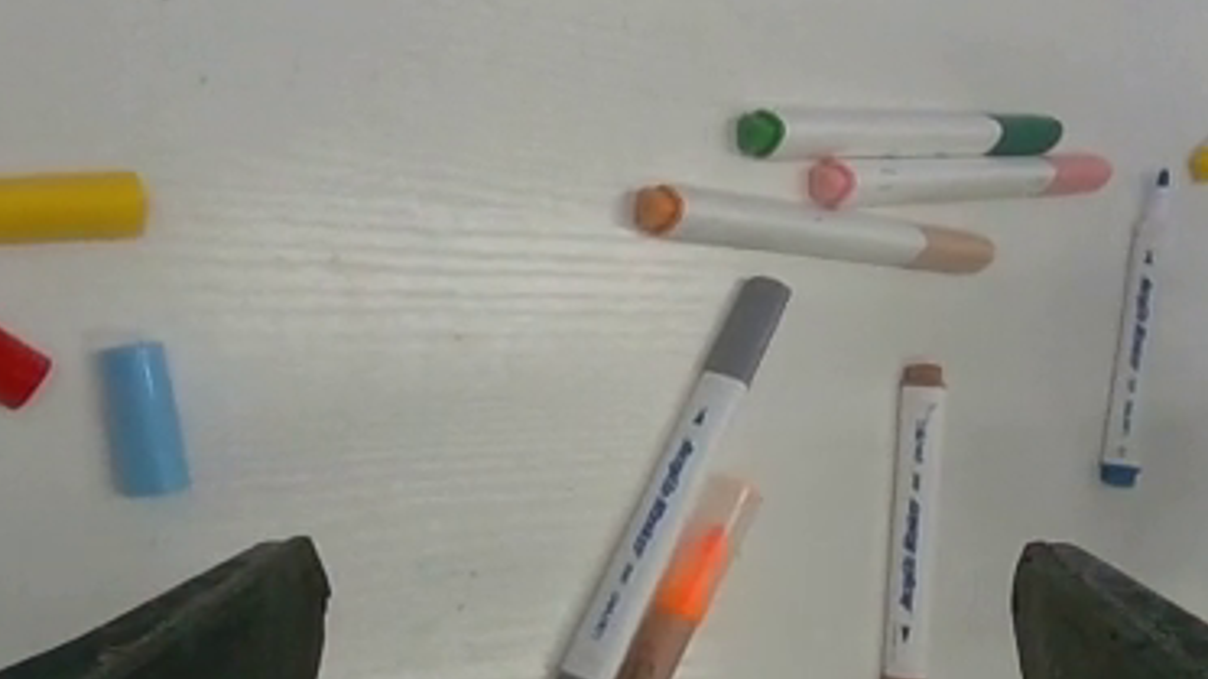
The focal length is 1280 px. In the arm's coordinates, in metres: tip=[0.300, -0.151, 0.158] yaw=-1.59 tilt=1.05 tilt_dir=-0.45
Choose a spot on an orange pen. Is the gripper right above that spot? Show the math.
Orange pen: at (703, 553)
Where the gripper would land: (284, 514)
Gap right in the picture ≈ 0.106 m
Gap up in the picture ≈ -0.014 m
Picture right, in the arm's axes = (cos(yaw), sin(yaw)) = (cos(-1.59), sin(-1.59)) = (-0.019, -1.000)
Picture up, in the arm's axes = (-sin(yaw), cos(yaw)) = (1.000, -0.019)
Move = gap right · picture right + gap up · picture up = 0.106 · (-0.019, -1.000) + (-0.014) · (1.000, -0.019) = (-0.016, -0.106) m
New position = tip + move = (0.300, -0.151) + (-0.016, -0.106) = (0.284, -0.257) m
Length of the move = √((-0.016)² + (-0.106)²) = 0.107 m
Lined up (within 0.02 m)? 0.107 ≥ 0.02, so no
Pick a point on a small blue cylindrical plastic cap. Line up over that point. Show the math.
Small blue cylindrical plastic cap: at (147, 456)
Where the gripper would land: (284, 514)
Gap right in the picture ≈ -0.028 m
Gap up in the picture ≈ 0.012 m
Picture right, in the arm's axes = (cos(yaw), sin(yaw)) = (cos(-1.59), sin(-1.59)) = (-0.019, -1.000)
Picture up, in the arm's axes = (-sin(yaw), cos(yaw)) = (1.000, -0.019)
Move = gap right · picture right + gap up · picture up = -0.028 · (-0.019, -1.000) + 0.012 · (1.000, -0.019) = (0.013, 0.028) m
New position = tip + move = (0.300, -0.151) + (0.013, 0.028) = (0.313, -0.123) m
Length of the move = √(0.013² + 0.028²) = 0.031 m
Lined up already (within 0.02 m)? 0.031 ≥ 0.02, so no
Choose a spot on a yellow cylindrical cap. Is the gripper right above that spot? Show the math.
Yellow cylindrical cap: at (40, 209)
Where the gripper would land: (284, 514)
Gap right in the picture ≈ -0.048 m
Gap up in the picture ≈ 0.059 m
Picture right, in the arm's axes = (cos(yaw), sin(yaw)) = (cos(-1.59), sin(-1.59)) = (-0.019, -1.000)
Picture up, in the arm's axes = (-sin(yaw), cos(yaw)) = (1.000, -0.019)
Move = gap right · picture right + gap up · picture up = -0.048 · (-0.019, -1.000) + 0.059 · (1.000, -0.019) = (0.060, 0.047) m
New position = tip + move = (0.300, -0.151) + (0.060, 0.047) = (0.360, -0.104) m
Length of the move = √(0.060² + 0.047²) = 0.076 m
Lined up (within 0.02 m)? 0.076 ≥ 0.02, so no
